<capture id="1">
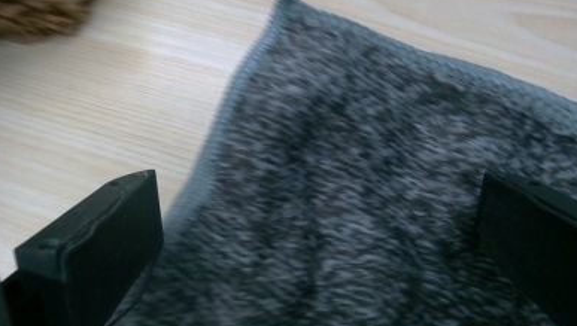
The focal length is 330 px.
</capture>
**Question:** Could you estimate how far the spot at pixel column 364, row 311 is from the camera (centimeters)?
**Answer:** I'd say 8.8 cm.

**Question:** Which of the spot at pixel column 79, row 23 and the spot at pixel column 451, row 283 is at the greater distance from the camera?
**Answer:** The farther one is the spot at pixel column 79, row 23.

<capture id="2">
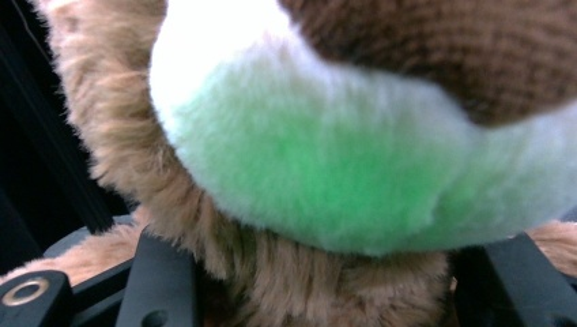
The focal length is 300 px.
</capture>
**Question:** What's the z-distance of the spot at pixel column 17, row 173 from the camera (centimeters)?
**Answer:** It's 118.0 cm away.

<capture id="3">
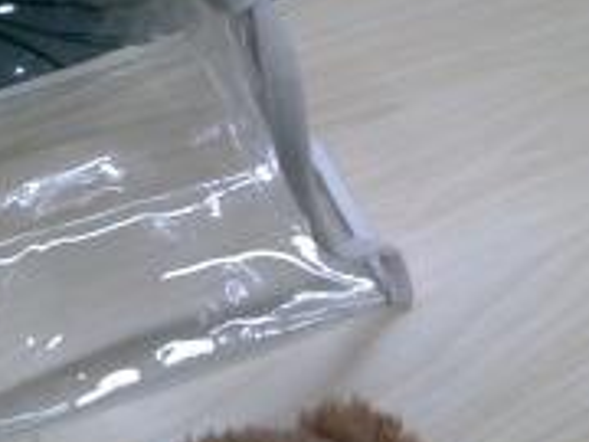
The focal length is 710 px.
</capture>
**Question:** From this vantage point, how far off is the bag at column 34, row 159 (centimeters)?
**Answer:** The depth is 37.4 cm.

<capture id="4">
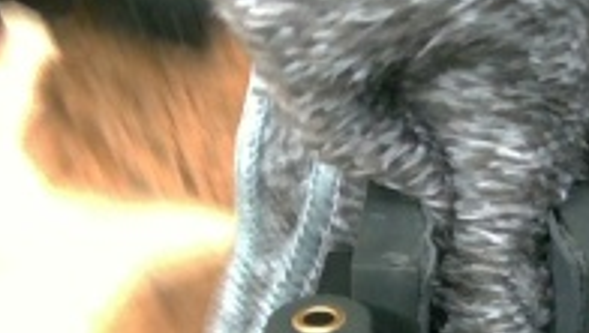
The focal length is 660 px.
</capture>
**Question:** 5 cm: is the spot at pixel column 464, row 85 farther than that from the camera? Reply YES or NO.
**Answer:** YES

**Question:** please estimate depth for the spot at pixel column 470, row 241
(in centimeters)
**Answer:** The camera is 8.4 cm from the spot at pixel column 470, row 241.

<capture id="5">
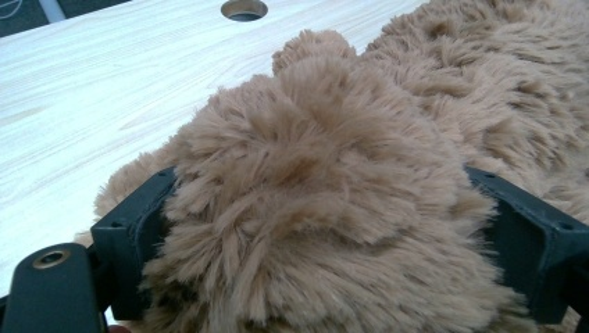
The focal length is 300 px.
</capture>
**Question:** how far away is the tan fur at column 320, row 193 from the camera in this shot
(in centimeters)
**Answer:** Roughly 6.5 cm.

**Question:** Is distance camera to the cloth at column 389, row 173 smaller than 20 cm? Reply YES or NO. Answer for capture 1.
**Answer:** YES

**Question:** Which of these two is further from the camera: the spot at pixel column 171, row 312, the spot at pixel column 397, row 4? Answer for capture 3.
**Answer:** The spot at pixel column 397, row 4 is further.

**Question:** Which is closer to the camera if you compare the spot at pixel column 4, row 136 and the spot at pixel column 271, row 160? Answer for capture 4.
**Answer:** Closer: the spot at pixel column 271, row 160

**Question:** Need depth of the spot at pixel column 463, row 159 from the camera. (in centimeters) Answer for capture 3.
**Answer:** About 37.6 cm.

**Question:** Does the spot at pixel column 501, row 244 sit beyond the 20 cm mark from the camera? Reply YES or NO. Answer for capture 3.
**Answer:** YES

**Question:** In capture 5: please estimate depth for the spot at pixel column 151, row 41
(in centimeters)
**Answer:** I'd say 27.9 cm.

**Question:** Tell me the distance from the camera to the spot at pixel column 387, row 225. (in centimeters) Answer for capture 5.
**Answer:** 6.2 cm from the camera.

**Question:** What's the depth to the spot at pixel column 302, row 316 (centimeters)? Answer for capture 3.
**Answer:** Looks like 31.9 cm.

